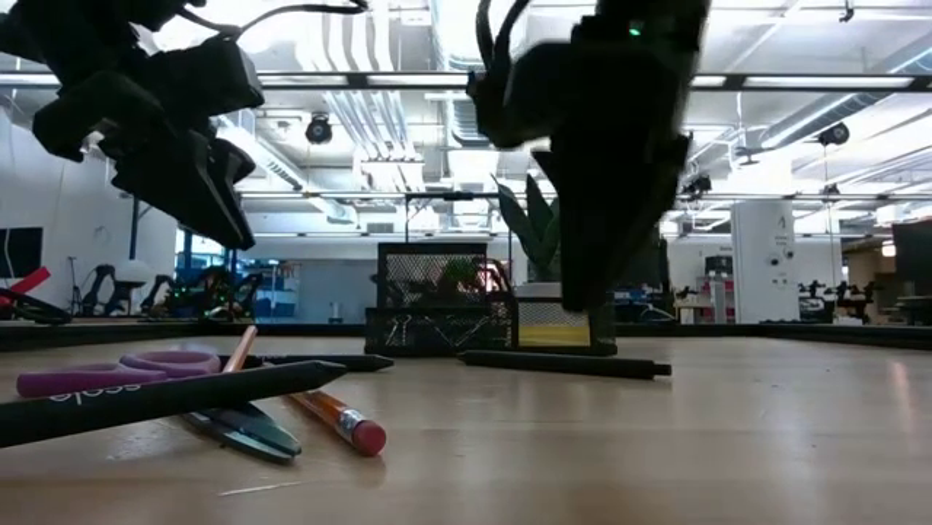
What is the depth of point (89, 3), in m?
0.321
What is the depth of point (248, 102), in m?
0.366
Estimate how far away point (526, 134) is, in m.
0.284
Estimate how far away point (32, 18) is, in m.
0.309
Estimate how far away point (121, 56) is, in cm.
31.6
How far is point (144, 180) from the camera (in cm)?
30.7
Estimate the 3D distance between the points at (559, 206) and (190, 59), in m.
0.273
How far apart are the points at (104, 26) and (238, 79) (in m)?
0.094
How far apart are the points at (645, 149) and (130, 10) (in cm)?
35.4
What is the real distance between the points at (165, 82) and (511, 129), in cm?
23.2
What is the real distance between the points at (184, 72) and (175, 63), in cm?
0.8
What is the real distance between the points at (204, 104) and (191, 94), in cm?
1.9
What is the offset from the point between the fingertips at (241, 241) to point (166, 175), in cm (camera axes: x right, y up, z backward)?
-3.8, 4.3, 2.5
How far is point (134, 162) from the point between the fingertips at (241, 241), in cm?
7.9
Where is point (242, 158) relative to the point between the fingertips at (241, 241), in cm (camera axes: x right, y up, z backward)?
-2.8, 7.3, -6.2
